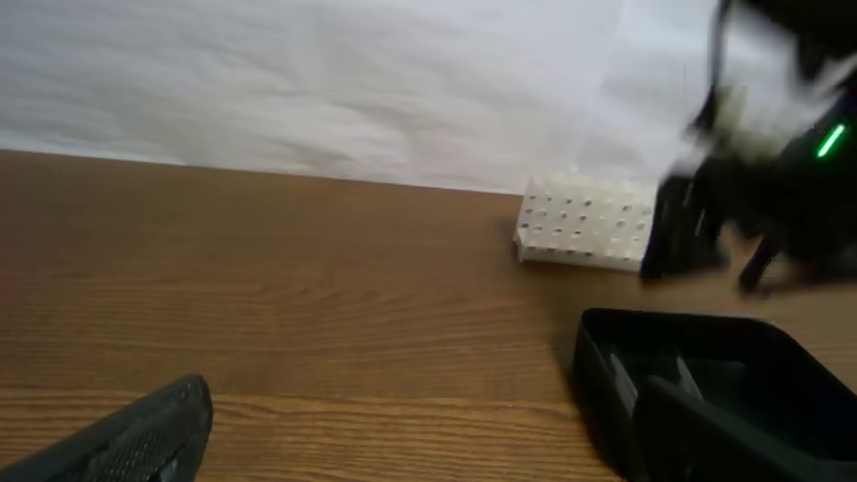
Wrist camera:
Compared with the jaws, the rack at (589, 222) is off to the right.
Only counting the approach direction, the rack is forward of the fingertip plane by 14.5 inches.
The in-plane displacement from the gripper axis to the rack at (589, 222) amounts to 6.9 inches right and 4.6 inches down.
